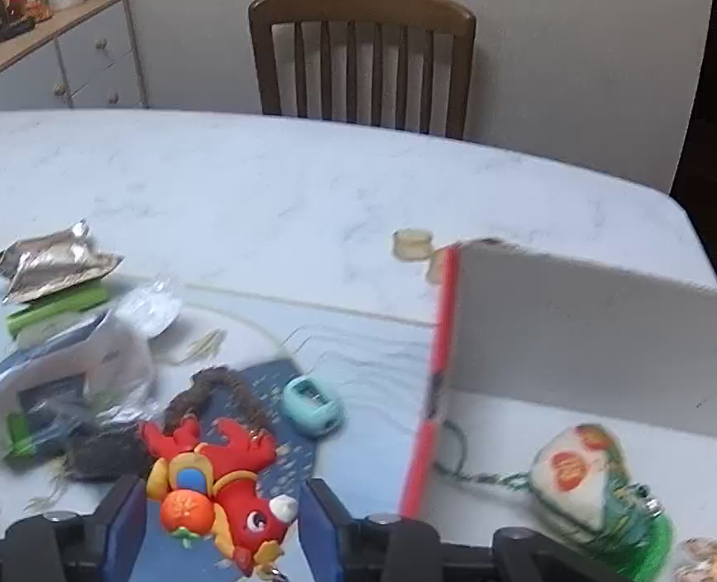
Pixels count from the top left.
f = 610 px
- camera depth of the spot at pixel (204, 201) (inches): 22
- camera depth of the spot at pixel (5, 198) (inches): 22
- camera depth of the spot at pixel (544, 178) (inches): 24
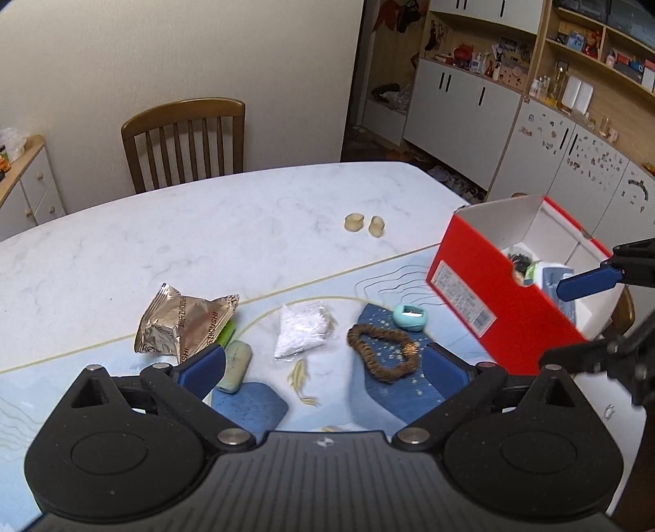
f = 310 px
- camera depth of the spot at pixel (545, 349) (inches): 9
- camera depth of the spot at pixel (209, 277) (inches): 14
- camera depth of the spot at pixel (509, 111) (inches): 62
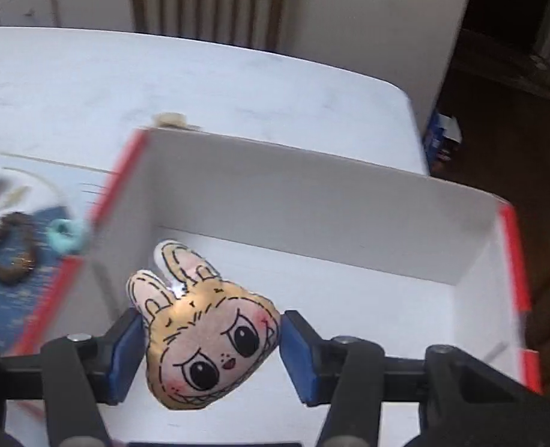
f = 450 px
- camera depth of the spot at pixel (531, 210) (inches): 63
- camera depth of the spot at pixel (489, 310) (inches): 12
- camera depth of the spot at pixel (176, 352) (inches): 5
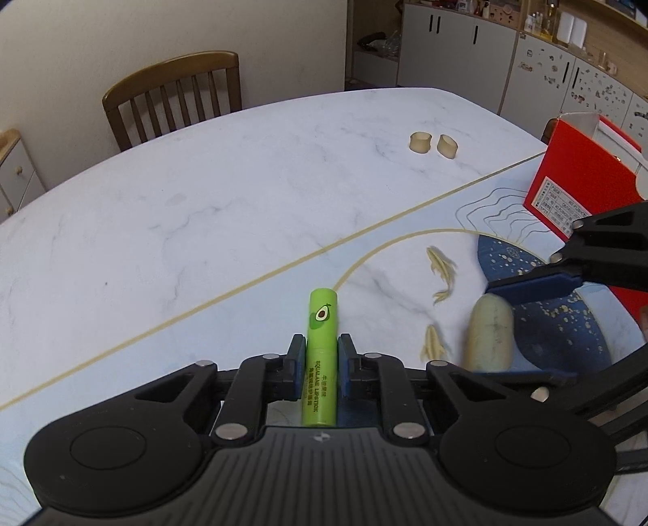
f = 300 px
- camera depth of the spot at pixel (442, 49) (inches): 67
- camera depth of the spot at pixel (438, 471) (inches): 2
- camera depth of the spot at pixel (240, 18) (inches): 29
